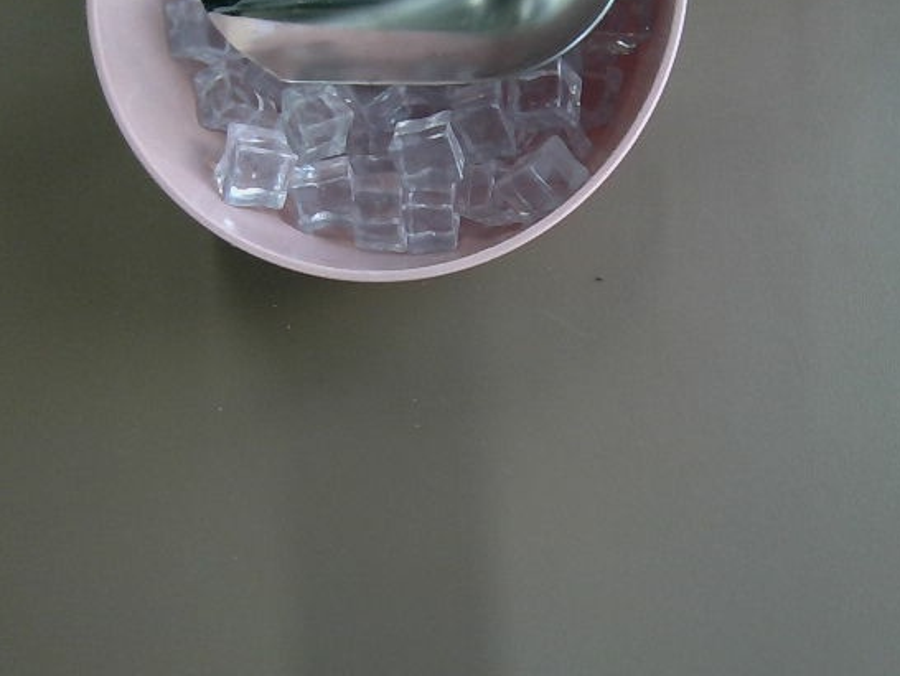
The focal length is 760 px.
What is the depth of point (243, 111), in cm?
29.3
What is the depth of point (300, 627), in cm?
35.2
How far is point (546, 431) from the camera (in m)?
0.345
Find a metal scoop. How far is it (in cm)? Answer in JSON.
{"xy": [318, 15], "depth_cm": 26.3}
